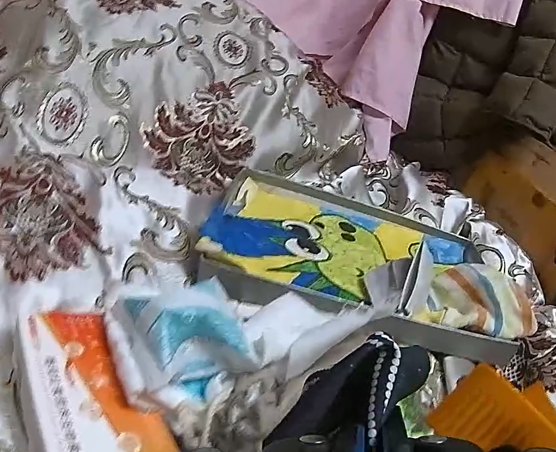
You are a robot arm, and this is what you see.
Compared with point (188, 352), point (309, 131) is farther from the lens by 0.459 m.
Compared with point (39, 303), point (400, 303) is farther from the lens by 0.137 m.
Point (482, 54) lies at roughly 0.858 m from the camera.
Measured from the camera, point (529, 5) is 0.786 m away.
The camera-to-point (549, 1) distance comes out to 0.755 m.
